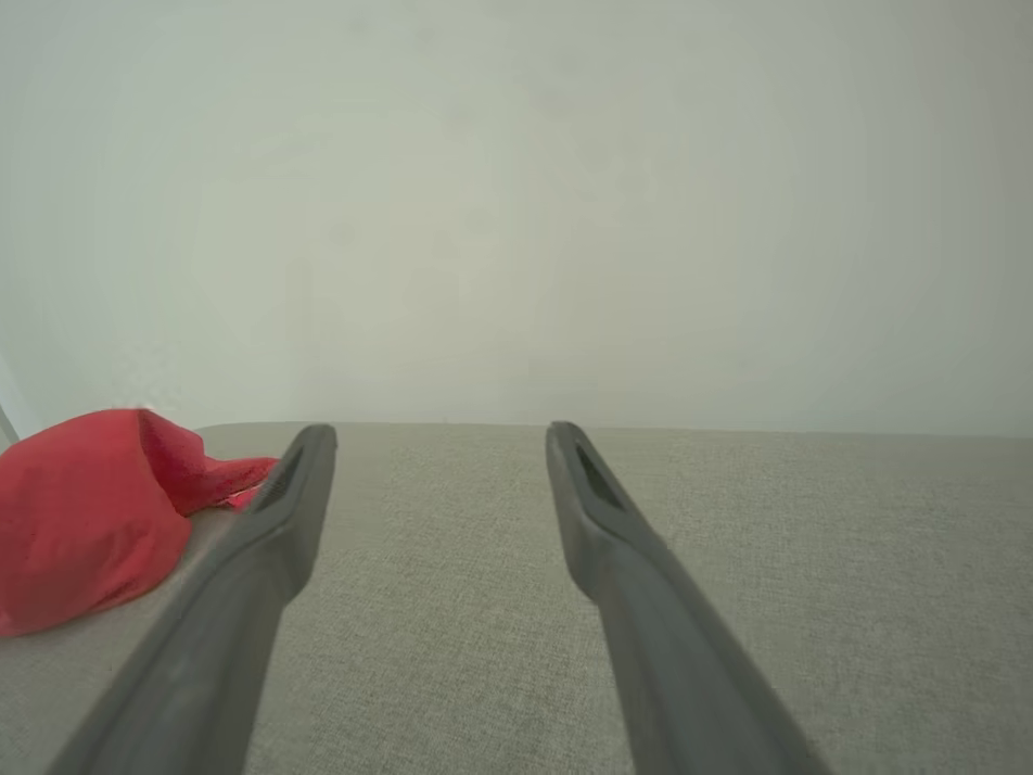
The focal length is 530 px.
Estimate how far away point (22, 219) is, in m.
0.778
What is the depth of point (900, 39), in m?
0.317
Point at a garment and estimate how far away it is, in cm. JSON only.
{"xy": [47, 524], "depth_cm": 26.6}
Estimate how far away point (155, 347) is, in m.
0.760
